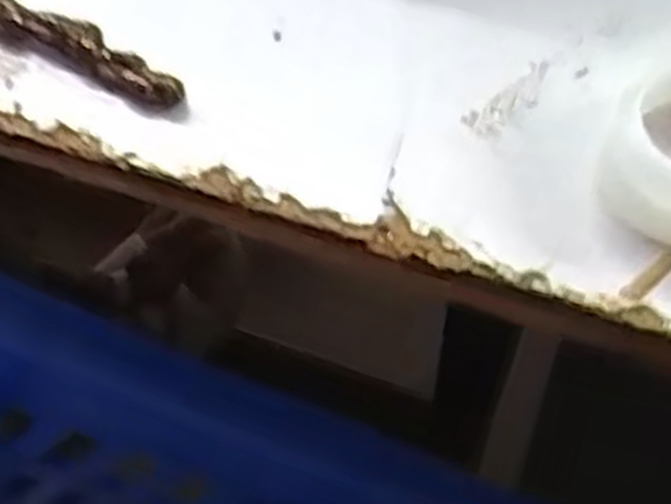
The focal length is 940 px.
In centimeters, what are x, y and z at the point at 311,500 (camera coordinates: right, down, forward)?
(-0.8, 7.7, 29.2)

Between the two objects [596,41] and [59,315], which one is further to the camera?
[59,315]

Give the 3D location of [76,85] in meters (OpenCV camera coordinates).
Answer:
(-0.051, -0.033, 0.184)

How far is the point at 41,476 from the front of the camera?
308 mm

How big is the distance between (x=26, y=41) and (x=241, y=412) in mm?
113

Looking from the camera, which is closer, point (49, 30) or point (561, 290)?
point (561, 290)

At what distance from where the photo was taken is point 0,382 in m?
0.240

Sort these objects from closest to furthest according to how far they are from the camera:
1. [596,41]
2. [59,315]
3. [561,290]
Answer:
1. [561,290]
2. [596,41]
3. [59,315]

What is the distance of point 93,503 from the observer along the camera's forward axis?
0.332 meters

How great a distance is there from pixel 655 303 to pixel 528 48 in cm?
5.7

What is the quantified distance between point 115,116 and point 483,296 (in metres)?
0.079

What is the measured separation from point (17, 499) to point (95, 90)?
0.703ft

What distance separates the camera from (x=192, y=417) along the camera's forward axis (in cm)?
24.7

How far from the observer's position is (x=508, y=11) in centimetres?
18.8

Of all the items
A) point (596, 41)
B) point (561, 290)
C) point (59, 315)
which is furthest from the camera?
point (59, 315)

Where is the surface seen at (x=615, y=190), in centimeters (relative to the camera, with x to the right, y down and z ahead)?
(4.6, -1.0, 15.6)

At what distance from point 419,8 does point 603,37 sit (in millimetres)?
37

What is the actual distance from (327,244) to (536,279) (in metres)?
0.037

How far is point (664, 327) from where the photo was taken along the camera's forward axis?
15.1cm

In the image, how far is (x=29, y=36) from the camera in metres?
0.185

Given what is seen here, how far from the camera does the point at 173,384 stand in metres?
0.242

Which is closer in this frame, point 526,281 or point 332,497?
point 526,281

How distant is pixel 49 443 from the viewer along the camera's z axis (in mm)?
275
